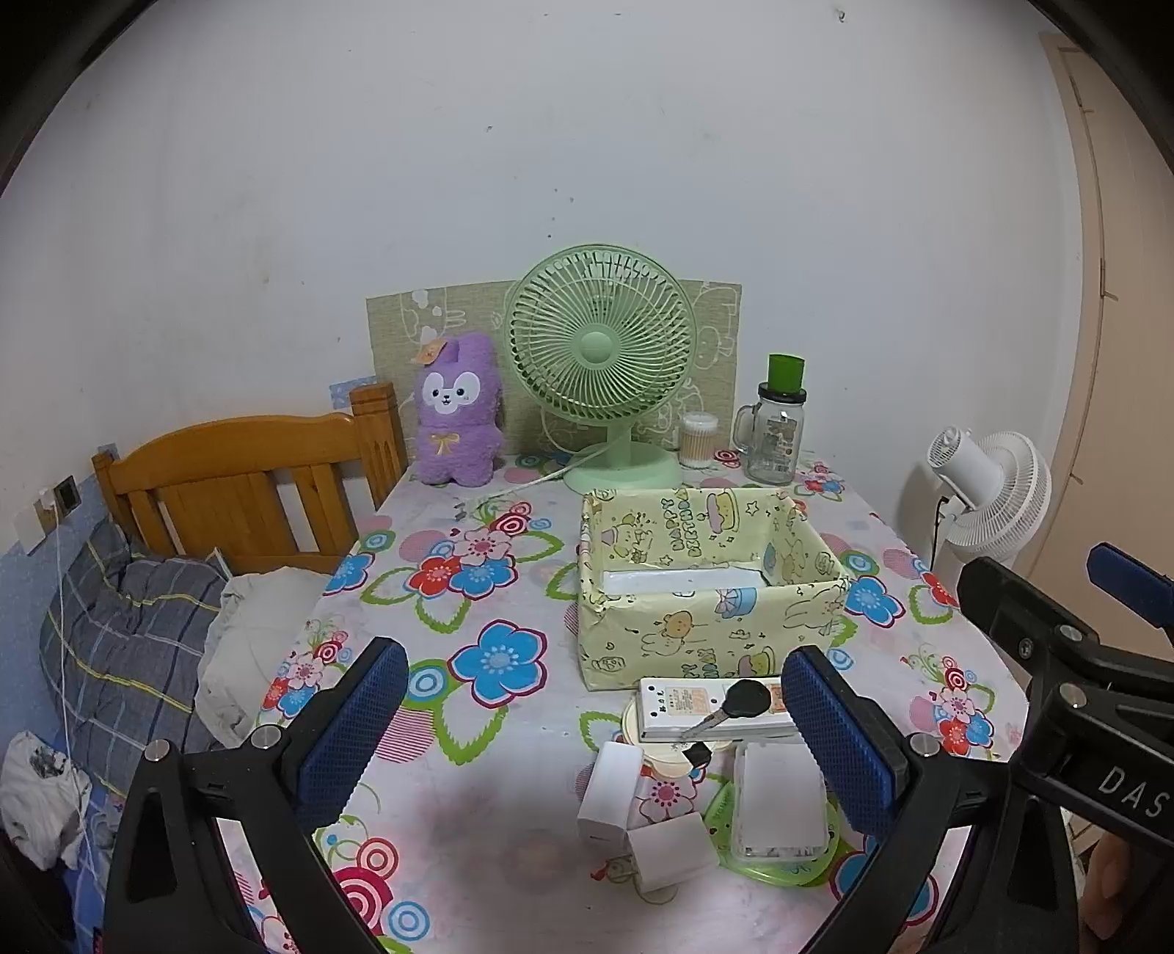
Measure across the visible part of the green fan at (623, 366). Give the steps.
Physical size ≈ 20.2 cm
Edges: (516, 372), (691, 363)
Size in the image = √((691 - 516)² + (372 - 363)²) = 175 px
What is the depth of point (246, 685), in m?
0.39
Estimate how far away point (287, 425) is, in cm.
64.9
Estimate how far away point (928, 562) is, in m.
0.73
